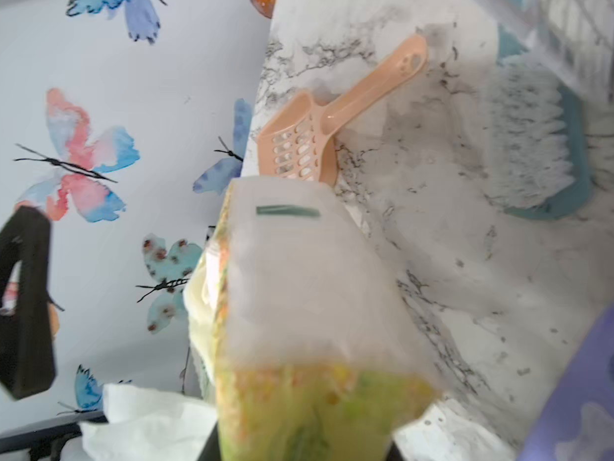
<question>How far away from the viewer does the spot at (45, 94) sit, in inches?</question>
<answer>13.5 in</answer>
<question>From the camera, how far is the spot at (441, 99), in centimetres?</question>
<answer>20.1 cm</answer>
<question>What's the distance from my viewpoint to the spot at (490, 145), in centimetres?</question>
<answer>17.6 cm</answer>
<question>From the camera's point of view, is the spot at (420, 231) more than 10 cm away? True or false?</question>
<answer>true</answer>
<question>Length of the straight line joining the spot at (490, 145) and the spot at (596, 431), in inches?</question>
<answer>4.8 in</answer>
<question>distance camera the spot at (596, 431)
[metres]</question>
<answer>0.100 m</answer>
